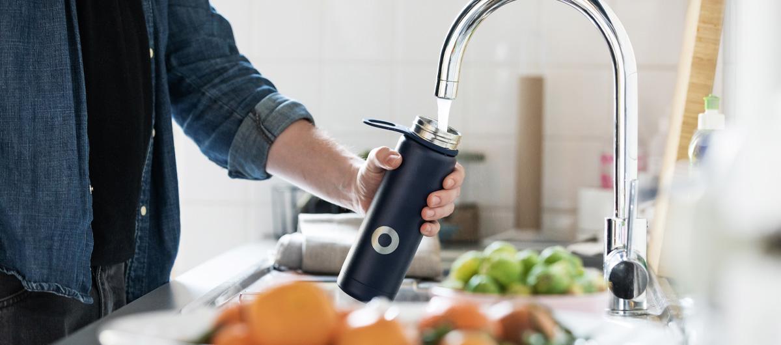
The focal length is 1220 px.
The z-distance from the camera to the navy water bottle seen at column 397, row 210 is 1.34 m.
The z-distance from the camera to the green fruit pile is 1.71 m.
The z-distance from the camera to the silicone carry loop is 1.33 m.
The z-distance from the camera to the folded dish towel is 1.89 m.
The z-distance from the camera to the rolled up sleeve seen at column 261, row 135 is 1.72 m.
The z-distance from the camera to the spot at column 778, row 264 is 0.76 m.
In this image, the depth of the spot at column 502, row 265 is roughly 1.70 m.
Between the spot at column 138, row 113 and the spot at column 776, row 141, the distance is 1.00 m.
